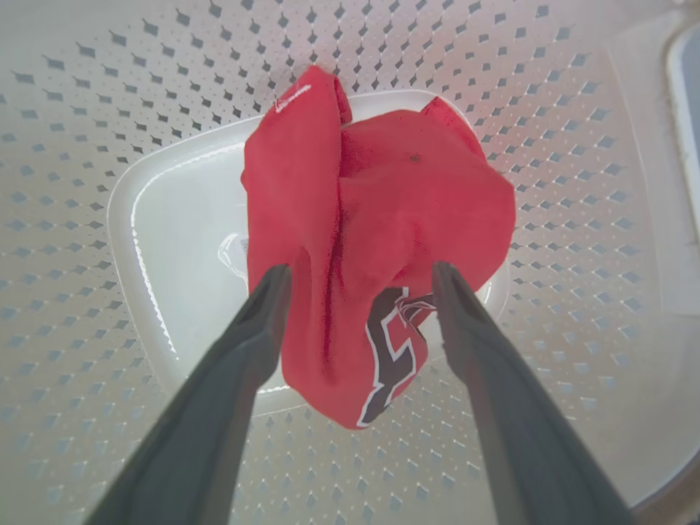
The spot at x=422, y=139 and the spot at x=176, y=210: distance, in m? Roughly is fine.
Answer: Straight line: 0.17 meters.
How far off is the spot at x=323, y=62 from the spot at x=46, y=454, in m? Roughly is fine.
Answer: The distance is about 0.22 meters.
Tell me which of the spot at x=259, y=318 and the spot at x=46, y=454 sits nearer to the lens.
Answer: The spot at x=259, y=318 is closer to the camera.
Let me check the distance from the spot at x=674, y=214 to the spot at x=259, y=318. (Unit: m) Roughly is fine.
Answer: roughly 0.17 meters
Say the depth of the spot at x=674, y=214. (Unit: m) Roughly is fine.
Answer: The depth is 0.14 meters.
Please tell me the depth of the spot at x=176, y=210 as seen from the camera. (Unit: m) Roughly is fine.
Answer: It's about 0.25 meters away.
Determine whether the spot at x=323, y=62 is positioned at a distance of less than 0.1 meters from the camera. Answer yes or no.
Answer: No.
